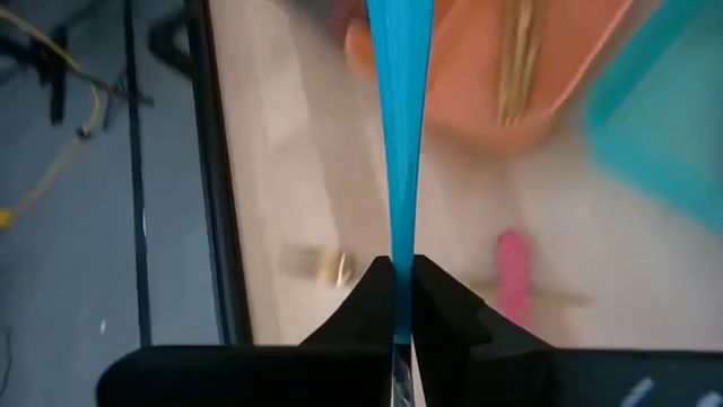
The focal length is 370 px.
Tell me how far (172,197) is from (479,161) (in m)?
1.66

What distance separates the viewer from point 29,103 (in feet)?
7.94

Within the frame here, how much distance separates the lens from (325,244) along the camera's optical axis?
0.30m

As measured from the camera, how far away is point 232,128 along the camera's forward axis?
1.251 ft

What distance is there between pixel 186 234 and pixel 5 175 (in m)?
1.79

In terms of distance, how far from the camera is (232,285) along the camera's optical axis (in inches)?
12.54

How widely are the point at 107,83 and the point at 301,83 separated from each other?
2273 mm

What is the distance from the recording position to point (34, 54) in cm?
215.1

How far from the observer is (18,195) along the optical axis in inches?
87.45

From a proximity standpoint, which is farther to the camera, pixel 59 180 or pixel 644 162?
pixel 59 180

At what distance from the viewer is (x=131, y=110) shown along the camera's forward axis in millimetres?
1930

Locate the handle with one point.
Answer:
[398, 259]

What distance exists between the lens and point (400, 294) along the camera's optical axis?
0.09 metres

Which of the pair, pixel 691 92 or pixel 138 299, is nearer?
pixel 691 92

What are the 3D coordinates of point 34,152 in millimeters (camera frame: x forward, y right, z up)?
(2259, -2062, 344)

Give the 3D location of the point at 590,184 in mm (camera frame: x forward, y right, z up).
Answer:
(235, 146, 14)

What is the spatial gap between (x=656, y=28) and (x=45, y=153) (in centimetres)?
290.3

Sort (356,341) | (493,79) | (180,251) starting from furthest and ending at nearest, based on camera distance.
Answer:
(180,251) > (493,79) > (356,341)
